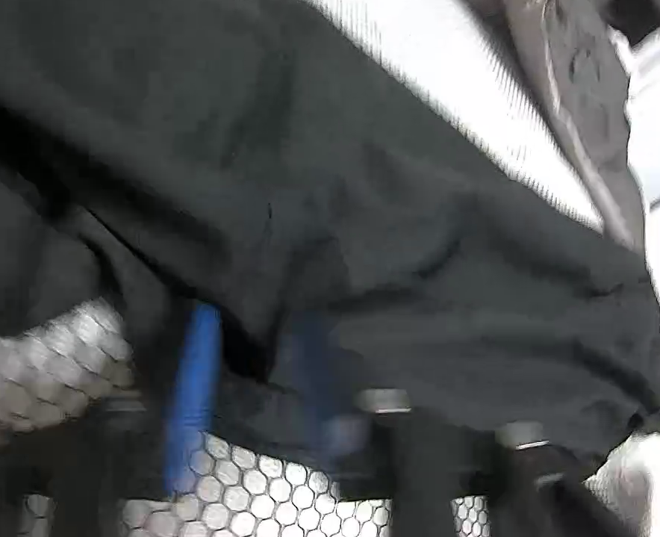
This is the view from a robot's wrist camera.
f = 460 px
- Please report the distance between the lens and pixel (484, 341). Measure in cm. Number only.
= 25.3
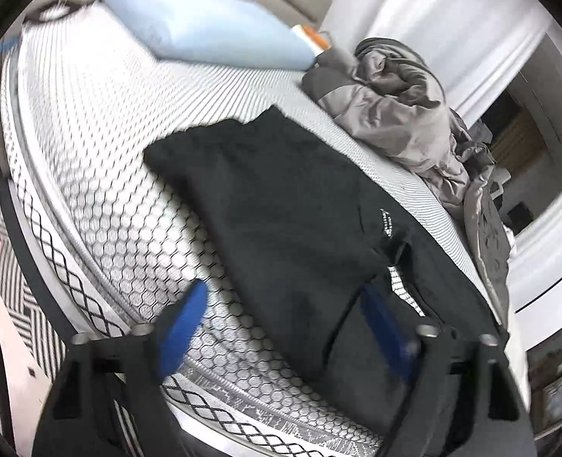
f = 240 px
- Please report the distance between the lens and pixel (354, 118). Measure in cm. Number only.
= 53.9
